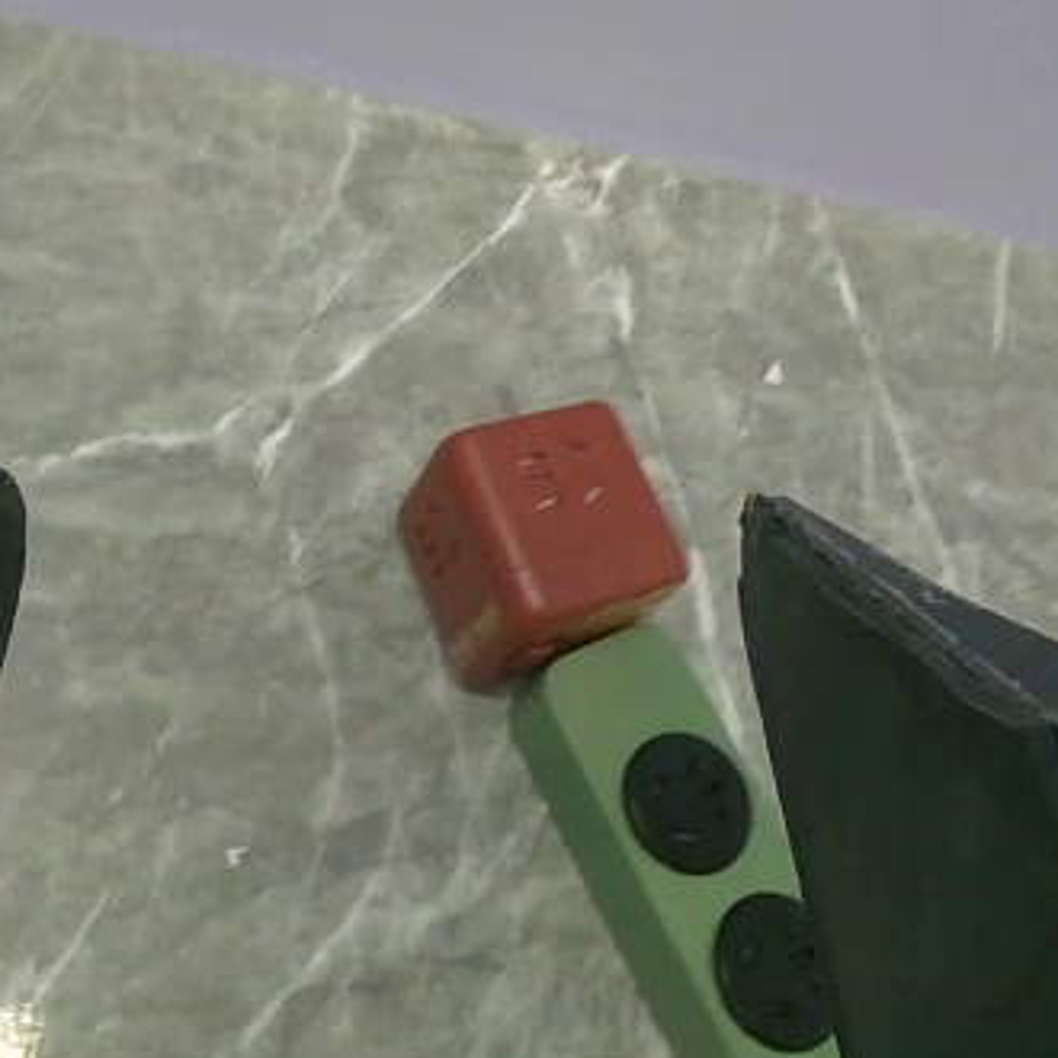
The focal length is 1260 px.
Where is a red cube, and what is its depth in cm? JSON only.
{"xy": [540, 543], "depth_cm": 32.4}
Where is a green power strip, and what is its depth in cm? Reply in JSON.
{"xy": [681, 854], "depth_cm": 31.8}
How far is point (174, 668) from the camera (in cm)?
33.8
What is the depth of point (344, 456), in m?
0.387
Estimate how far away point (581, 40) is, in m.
0.453
